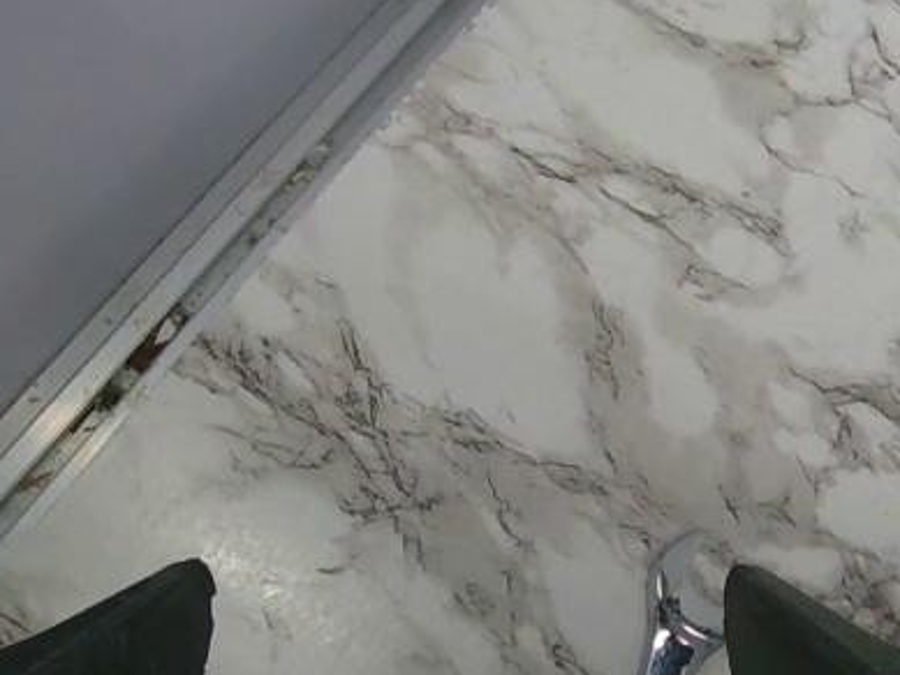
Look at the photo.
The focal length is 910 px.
the shiny wrench left-right offset: 7.6cm right
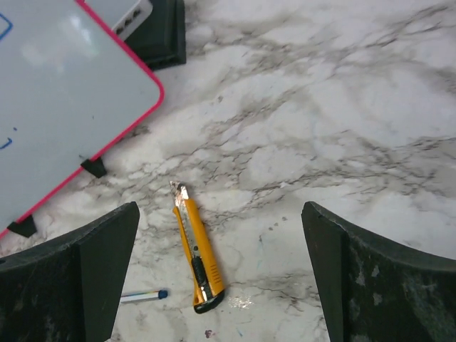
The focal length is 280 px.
the marker at (140, 296) left-right offset: 10.4cm left
